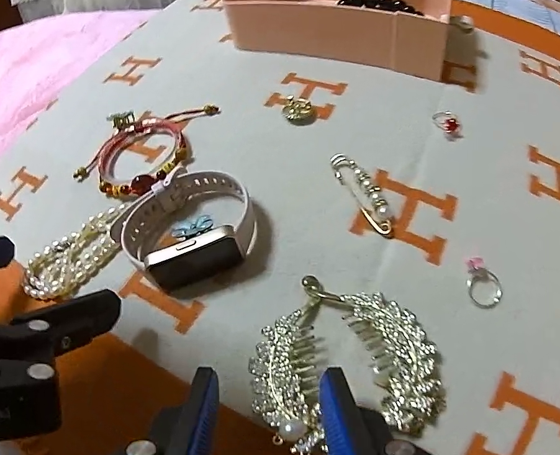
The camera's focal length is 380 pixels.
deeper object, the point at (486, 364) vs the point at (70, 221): the point at (70, 221)
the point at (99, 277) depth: 7.2 inches
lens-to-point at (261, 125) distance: 9.1 inches
